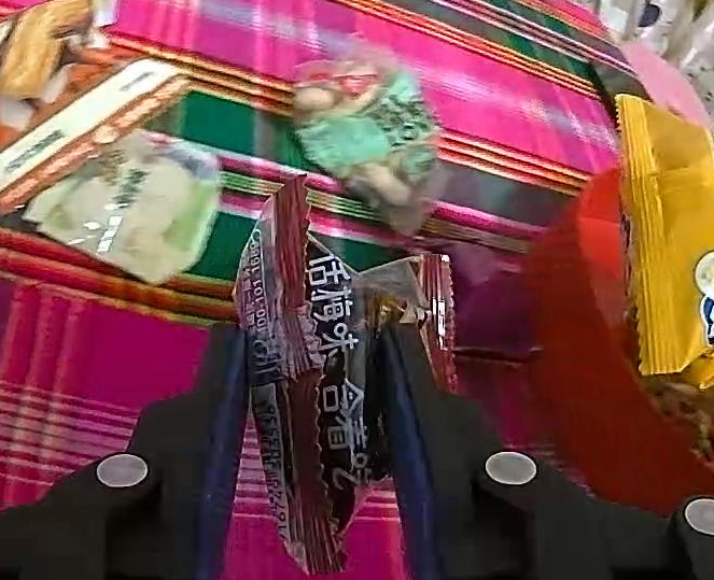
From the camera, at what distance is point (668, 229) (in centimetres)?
15.9

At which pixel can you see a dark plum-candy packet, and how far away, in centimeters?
(325, 366), 10.7 centimeters

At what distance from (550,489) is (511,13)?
58.5 centimetres

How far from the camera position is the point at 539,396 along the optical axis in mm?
300

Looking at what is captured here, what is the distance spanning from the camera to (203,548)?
74 millimetres

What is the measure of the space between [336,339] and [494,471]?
0.122 ft

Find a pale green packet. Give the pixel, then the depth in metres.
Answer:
(138, 194), 0.241 metres

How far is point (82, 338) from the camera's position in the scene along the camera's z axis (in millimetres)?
220

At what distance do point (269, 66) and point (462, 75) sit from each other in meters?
0.16

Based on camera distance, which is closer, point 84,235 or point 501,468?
point 501,468

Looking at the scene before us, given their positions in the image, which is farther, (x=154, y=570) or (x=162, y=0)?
(x=162, y=0)

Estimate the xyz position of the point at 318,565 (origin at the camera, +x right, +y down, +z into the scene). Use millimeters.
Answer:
(-6, 47, 106)

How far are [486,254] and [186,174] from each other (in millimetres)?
137

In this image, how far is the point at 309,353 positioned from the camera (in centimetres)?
10.6

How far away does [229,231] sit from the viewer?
278mm

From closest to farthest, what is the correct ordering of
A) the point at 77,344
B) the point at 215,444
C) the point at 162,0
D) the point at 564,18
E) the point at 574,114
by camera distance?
the point at 215,444 < the point at 77,344 < the point at 162,0 < the point at 574,114 < the point at 564,18

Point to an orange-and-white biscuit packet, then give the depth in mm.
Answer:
(64, 90), 224 mm

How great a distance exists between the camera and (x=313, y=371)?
0.11 m

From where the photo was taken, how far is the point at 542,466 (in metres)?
0.08

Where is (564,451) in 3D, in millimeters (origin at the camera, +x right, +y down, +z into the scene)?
(95, 76, 289)
